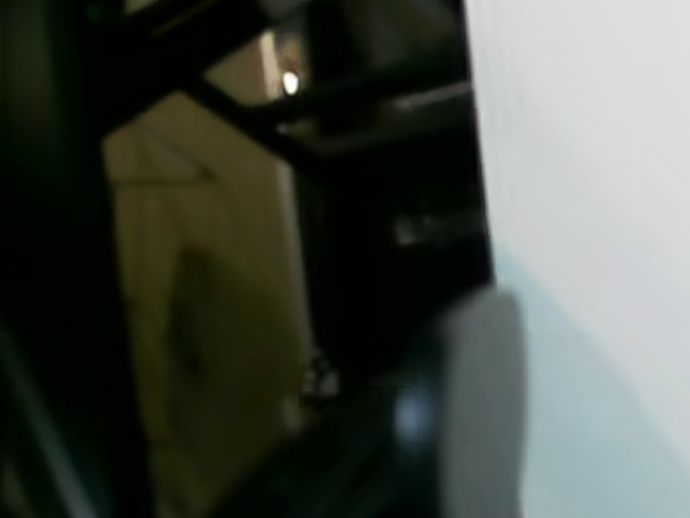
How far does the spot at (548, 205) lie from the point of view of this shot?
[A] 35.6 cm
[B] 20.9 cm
A
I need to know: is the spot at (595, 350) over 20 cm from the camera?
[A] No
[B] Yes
B
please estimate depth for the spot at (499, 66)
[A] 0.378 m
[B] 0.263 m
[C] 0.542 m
A
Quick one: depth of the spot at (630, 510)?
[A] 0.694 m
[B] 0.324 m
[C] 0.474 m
B
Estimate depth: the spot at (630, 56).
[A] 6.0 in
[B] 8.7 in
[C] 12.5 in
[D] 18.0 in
C
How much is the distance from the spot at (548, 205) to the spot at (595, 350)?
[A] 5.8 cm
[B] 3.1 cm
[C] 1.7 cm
A
